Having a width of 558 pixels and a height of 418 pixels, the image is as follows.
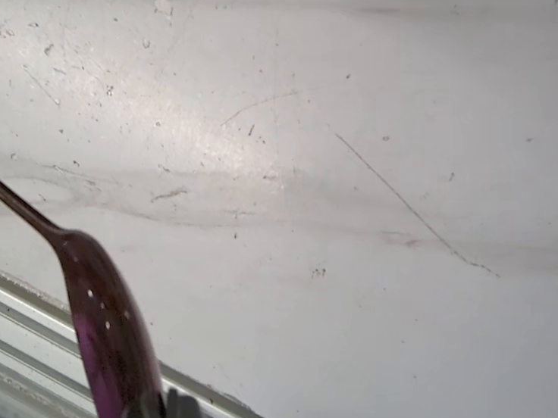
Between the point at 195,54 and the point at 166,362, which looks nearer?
the point at 195,54

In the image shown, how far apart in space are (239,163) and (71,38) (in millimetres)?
99

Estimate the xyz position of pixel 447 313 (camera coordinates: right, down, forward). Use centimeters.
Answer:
(7.8, 4.5, 28.4)

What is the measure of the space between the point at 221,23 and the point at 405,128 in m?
0.091

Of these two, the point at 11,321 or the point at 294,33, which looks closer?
the point at 294,33

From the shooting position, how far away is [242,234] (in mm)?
268

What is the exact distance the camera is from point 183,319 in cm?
29.8

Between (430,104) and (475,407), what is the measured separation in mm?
162

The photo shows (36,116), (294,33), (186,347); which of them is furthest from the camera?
(186,347)

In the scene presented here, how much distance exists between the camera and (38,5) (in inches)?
8.39

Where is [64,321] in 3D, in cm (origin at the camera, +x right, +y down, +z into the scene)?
(-13.6, 6.6, 30.9)

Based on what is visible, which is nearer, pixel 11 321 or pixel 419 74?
pixel 419 74

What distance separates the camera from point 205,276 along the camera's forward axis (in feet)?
0.926

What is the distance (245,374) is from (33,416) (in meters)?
0.158

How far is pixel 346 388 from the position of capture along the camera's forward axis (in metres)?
0.313

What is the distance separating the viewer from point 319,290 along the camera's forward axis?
282mm

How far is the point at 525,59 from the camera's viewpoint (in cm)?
22.3

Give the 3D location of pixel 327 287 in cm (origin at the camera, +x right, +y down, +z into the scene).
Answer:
(2.1, 3.6, 28.1)

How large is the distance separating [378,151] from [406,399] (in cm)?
13.9

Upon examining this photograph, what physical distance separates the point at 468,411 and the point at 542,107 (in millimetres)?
159

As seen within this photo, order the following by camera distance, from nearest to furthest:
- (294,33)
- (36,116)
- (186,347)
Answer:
(294,33)
(36,116)
(186,347)

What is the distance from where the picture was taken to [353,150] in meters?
0.244

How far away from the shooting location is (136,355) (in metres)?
0.102
